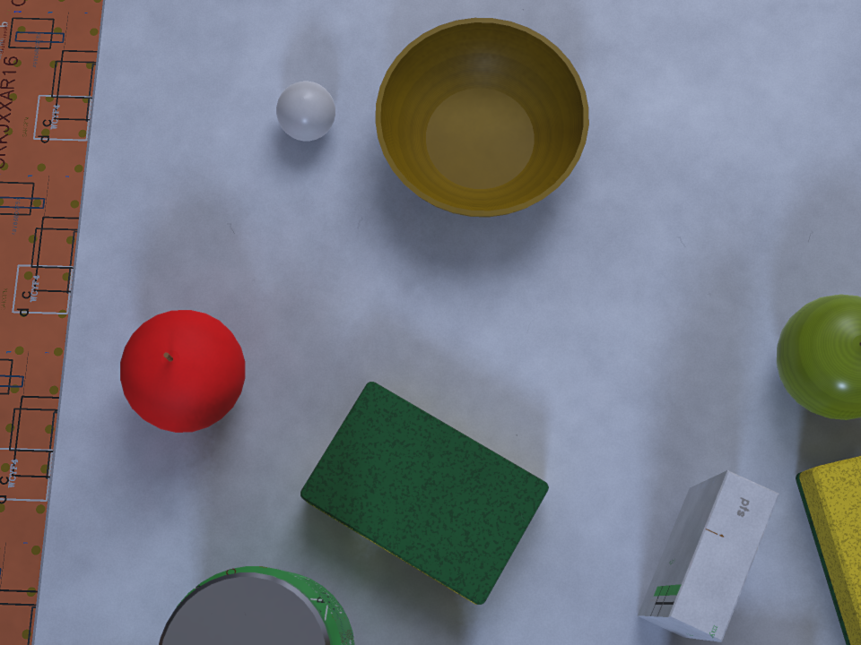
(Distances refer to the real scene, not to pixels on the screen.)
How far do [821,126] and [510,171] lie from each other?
0.18 meters

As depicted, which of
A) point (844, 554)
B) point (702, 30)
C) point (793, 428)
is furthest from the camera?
point (702, 30)

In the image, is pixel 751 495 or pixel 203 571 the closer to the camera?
pixel 751 495

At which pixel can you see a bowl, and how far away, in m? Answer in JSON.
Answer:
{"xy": [482, 116], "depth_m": 0.674}

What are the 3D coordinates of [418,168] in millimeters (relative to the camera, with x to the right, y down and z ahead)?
(-7, -87, 658)

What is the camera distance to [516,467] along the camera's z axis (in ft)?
1.97

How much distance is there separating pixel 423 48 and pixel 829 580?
0.36 m

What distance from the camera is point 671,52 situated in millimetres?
687

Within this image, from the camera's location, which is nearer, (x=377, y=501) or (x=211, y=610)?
(x=211, y=610)

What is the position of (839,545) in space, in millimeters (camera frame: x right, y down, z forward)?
(207, 113, 587)

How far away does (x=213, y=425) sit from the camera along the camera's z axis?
0.64 m

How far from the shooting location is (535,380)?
0.64m

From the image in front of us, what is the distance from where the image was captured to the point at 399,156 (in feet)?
2.13

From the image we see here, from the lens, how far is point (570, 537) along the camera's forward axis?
620 mm

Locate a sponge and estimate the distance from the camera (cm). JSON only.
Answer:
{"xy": [425, 492], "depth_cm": 59.8}

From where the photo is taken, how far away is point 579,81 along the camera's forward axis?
64.3cm

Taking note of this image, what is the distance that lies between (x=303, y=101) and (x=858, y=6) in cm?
33.7

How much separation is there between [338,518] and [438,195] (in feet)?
0.61

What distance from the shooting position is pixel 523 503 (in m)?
0.60
